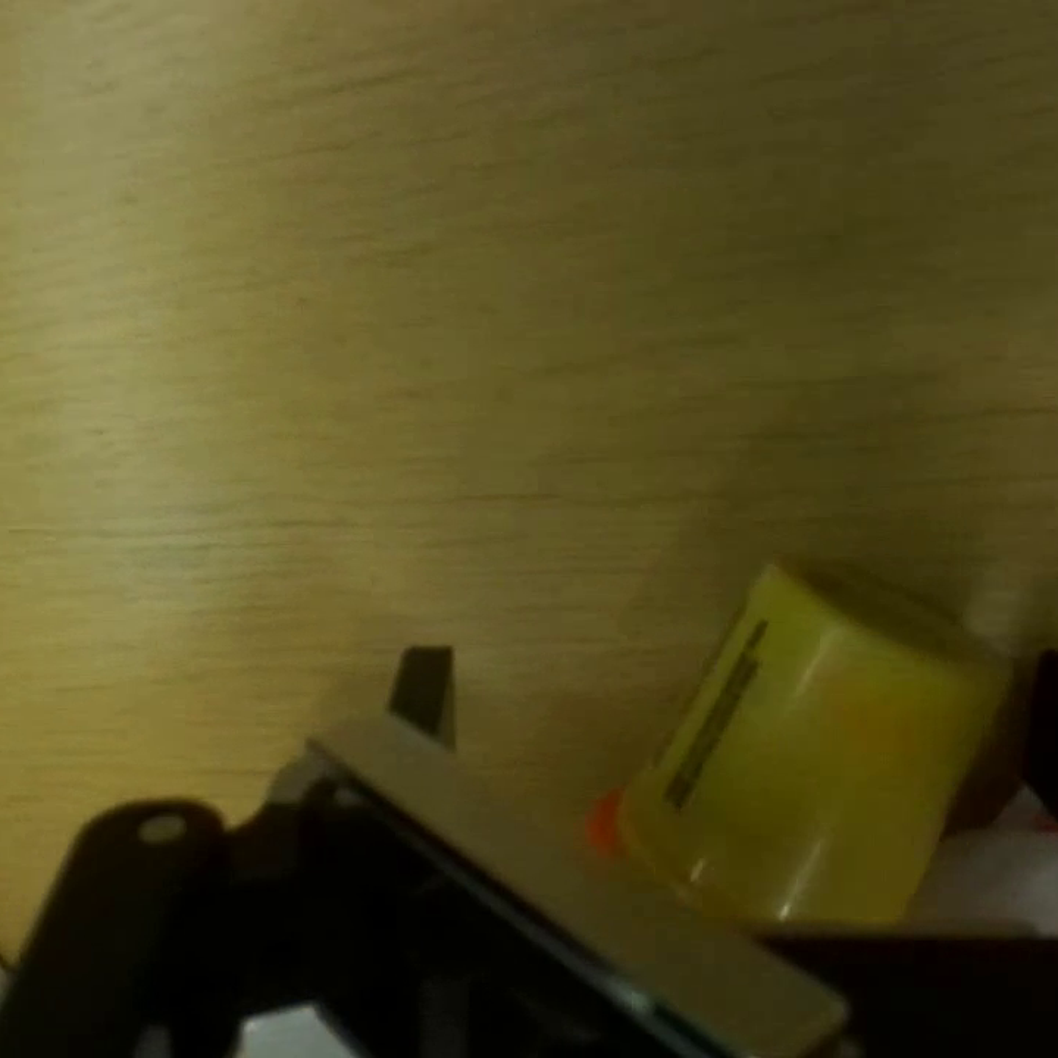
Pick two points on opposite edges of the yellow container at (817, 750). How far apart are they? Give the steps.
True size ≈ 3.8 cm
Opposite edges: (697, 689), (943, 827)
Size in pixels = √((943 - 697)² + (827 - 689)²) = 282 px
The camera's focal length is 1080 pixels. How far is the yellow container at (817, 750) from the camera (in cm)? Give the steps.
Distance = focal length × true size / size in pixels = 1080 × 3.8 / 282 = 14.6 cm
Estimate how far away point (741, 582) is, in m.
0.179
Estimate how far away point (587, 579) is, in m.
0.188
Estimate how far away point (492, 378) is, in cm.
18.2
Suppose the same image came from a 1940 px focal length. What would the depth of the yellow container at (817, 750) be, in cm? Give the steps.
Distance = focal length × true size / size in pixels = 1940 × 3.8 / 282 = 26.1 cm
